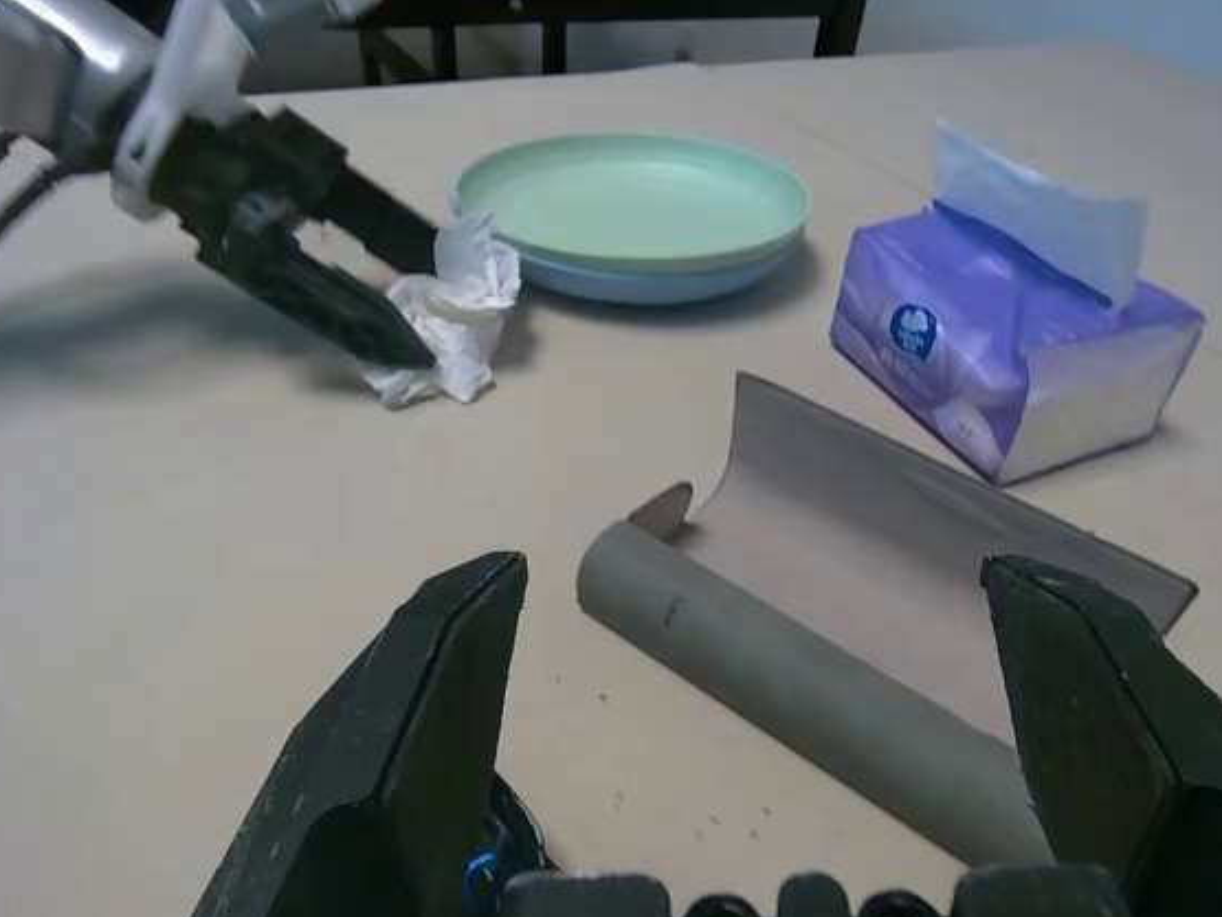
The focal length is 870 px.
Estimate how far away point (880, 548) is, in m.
0.287
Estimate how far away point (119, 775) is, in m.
0.207
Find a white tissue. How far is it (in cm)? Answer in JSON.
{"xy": [1091, 238], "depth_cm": 31.3}
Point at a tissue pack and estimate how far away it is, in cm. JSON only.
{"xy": [1036, 374], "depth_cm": 31.4}
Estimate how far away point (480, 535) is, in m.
0.286
